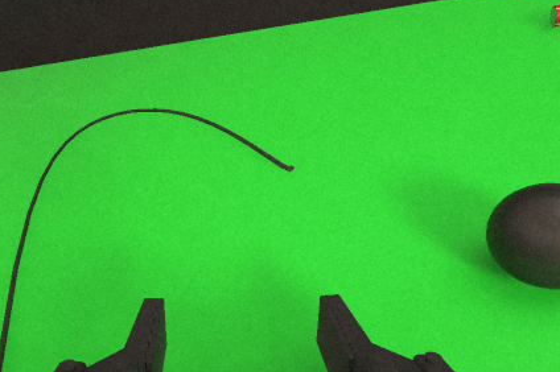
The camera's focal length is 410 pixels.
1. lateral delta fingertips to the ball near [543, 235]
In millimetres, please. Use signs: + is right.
+102
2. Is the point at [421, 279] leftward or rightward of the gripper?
right
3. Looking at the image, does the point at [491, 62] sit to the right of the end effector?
Yes
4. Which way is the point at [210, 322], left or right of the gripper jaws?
left
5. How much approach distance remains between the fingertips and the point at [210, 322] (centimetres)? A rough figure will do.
4
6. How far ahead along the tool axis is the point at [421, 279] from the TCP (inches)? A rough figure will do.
1
